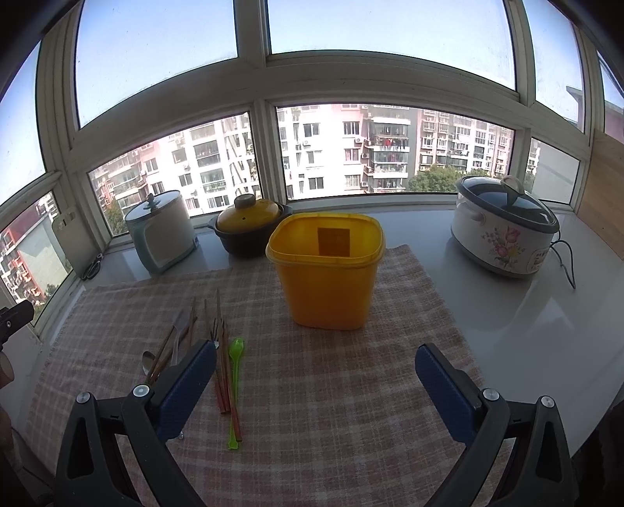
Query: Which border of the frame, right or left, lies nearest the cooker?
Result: Right
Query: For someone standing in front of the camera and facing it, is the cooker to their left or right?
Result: Left
